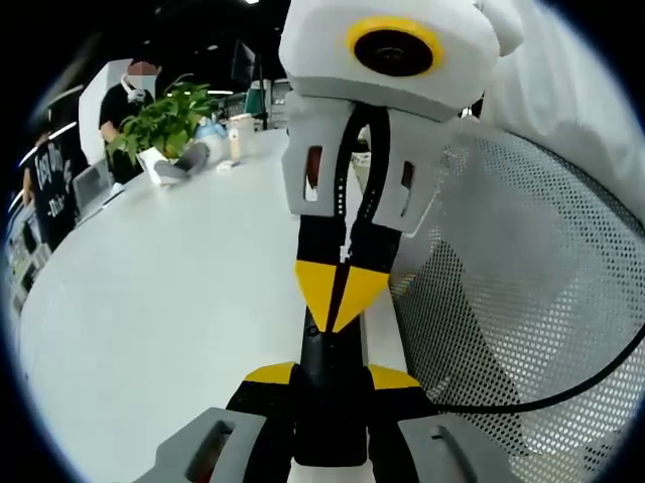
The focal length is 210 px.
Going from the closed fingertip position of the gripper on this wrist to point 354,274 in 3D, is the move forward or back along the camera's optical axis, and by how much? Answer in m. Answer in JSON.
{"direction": "back", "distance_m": 0.022}

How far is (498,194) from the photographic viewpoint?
0.134 metres

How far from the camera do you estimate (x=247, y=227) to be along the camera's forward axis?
0.253 meters

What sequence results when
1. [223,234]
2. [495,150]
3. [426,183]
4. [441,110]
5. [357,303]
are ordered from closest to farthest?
[441,110] → [426,183] → [357,303] → [495,150] → [223,234]

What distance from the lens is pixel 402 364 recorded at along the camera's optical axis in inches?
4.86

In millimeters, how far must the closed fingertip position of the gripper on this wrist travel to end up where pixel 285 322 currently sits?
45

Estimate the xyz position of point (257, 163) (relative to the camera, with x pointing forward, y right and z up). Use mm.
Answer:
(497, -201, 255)

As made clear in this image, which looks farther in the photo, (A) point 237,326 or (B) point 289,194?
(A) point 237,326

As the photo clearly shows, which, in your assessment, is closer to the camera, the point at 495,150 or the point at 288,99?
the point at 288,99

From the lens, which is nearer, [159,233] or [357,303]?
[357,303]

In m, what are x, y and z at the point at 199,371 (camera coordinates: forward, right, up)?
(0.114, -0.096, -0.080)

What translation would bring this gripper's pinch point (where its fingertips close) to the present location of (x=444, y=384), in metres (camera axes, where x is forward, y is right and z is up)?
(0.004, 0.088, -0.046)

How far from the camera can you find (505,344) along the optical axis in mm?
106

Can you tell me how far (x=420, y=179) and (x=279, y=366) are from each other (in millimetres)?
112

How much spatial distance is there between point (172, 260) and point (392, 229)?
0.811 feet

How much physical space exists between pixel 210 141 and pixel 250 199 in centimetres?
40.0

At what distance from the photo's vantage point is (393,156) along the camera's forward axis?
3.37 inches

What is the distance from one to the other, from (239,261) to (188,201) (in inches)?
9.79

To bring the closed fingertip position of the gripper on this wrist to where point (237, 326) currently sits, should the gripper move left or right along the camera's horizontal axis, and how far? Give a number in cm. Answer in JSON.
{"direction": "left", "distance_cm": 7.2}

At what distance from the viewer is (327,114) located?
0.260 ft

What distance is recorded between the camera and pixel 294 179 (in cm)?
9.1

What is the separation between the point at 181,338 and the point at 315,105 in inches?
7.27

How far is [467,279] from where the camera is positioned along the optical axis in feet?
0.495

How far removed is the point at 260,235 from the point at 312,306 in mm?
156

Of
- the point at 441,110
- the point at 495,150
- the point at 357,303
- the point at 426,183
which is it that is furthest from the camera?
the point at 495,150

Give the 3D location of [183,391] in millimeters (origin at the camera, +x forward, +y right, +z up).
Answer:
(100, -104, -92)

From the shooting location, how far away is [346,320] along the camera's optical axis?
11.5 cm
